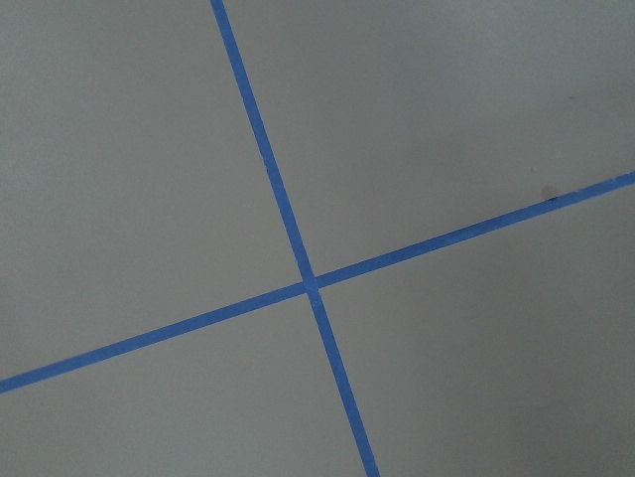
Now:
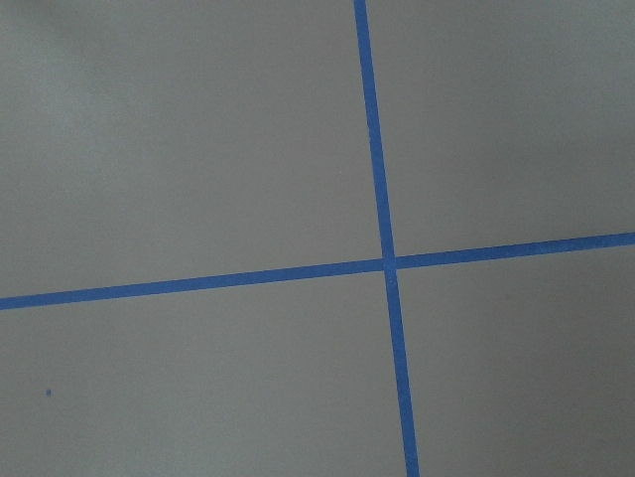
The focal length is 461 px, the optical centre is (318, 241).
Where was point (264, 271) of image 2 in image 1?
[187, 320]
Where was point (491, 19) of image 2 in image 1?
[358, 29]
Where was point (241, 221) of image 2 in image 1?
[153, 274]
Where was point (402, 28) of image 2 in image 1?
[274, 52]
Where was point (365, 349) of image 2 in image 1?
[304, 374]
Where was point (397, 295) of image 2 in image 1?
[324, 314]
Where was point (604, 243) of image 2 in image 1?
[505, 222]
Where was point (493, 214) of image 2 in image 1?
[398, 216]
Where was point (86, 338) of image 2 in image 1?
[14, 431]
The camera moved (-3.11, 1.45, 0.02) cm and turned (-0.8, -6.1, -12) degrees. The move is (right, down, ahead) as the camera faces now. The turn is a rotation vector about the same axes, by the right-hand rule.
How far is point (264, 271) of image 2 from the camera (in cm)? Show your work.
In image 1: (187, 320)
Lens distortion: small
With the camera's turn undone = (187, 320) rotated by (0.8, 6.1, 12) degrees = (226, 288)
Shift in x = 226 - 264 = -38 px
Pixels from centre = 226 - 318 = -92 px
Depth = (focal length × move right - pixels from centre × move ahead) / shift = (461 × (-3.11) - (-92) × 0.02) / (-38) = (-1433.71 - (-1.84)) / (-38) = -1431.87 / (-38) = 37.7 cm
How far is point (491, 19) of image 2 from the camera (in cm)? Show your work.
In image 1: (358, 29)
Lens distortion: small
With the camera's turn undone = (358, 29) rotated by (0.8, 6.1, 12) degrees = (454, 35)
Shift in x = 454 - 491 = -37 px
Pixels from centre = 454 - 318 = 136 px
Depth = (focal length × move right - pixels from centre × move ahead) / shift = (461 × (-3.11) - 136 × 0.02) / (-37) = (-1433.71 - 2.72) / (-37) = -1436.43 / (-37) = 38.8 cm
